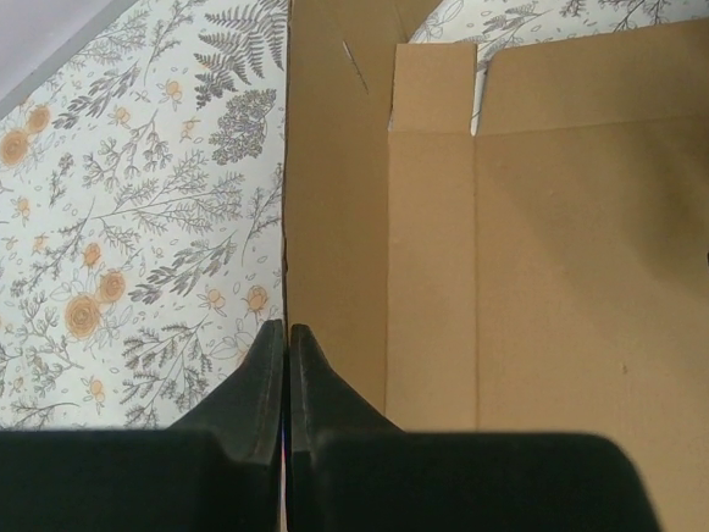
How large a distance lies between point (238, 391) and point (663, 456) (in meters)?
0.316

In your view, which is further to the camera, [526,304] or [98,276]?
[98,276]

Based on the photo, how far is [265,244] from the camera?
408 millimetres

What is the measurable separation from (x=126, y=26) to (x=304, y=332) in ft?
1.547

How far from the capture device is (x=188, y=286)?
421 mm

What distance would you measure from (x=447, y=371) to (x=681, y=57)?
246 mm

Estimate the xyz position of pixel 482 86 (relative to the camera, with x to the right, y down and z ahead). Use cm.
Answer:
(8.9, -12.7, 38.0)

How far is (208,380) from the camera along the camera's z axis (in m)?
0.405

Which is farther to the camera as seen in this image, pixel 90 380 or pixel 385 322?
pixel 90 380

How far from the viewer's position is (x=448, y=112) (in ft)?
1.258

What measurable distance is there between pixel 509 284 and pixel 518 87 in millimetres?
137

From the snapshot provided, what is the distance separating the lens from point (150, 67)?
0.463 m

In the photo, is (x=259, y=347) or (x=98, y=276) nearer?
(x=259, y=347)

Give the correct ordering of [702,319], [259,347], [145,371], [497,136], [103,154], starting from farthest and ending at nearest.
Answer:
[103,154] → [145,371] → [497,136] → [702,319] → [259,347]

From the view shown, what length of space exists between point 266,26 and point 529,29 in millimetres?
208

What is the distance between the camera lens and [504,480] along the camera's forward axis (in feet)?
0.110

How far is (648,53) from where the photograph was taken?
1.162 feet

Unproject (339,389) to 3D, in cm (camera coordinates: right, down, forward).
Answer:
(-0.3, 2.2, 9.5)

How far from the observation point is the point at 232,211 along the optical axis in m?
0.420

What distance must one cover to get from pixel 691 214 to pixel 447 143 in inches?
6.07

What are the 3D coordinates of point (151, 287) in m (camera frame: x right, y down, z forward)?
(-0.172, 0.018, 0.431)

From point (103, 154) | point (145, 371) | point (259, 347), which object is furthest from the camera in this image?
point (103, 154)

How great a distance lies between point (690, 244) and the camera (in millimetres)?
333
